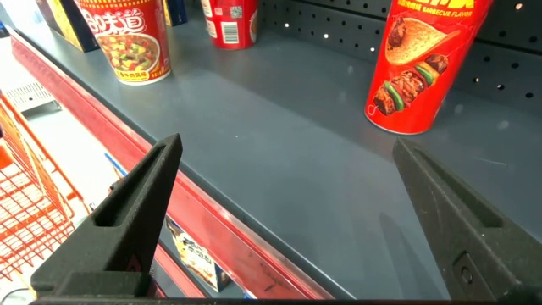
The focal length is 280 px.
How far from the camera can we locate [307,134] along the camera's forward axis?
244 millimetres

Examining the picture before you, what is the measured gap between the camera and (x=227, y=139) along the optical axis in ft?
0.787

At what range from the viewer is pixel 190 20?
0.444 m

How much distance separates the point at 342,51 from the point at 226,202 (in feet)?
0.922

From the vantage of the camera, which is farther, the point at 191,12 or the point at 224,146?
the point at 191,12

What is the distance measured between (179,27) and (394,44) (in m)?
0.336

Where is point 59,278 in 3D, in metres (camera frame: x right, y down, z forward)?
(-0.047, 0.029, 0.062)

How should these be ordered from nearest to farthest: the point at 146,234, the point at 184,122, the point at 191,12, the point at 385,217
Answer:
the point at 146,234, the point at 385,217, the point at 184,122, the point at 191,12

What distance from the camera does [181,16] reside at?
445 millimetres

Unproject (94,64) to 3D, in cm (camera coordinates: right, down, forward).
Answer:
(-21.8, -10.7, 34.3)

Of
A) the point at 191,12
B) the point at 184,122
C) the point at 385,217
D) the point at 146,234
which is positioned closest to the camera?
the point at 146,234

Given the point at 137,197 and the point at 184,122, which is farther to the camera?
the point at 184,122

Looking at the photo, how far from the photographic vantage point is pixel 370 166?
0.218 metres

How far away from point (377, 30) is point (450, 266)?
1.087ft

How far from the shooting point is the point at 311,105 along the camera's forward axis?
0.900ft

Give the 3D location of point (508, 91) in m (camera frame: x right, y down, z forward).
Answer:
(0.241, -0.061, 0.278)

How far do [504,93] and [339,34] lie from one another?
198 mm

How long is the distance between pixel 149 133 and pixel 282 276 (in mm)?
169

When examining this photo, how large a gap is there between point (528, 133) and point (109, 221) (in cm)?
32.7

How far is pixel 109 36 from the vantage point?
269 millimetres

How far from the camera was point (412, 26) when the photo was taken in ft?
0.616

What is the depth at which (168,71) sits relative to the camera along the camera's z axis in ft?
1.071

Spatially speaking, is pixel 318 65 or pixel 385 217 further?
pixel 318 65
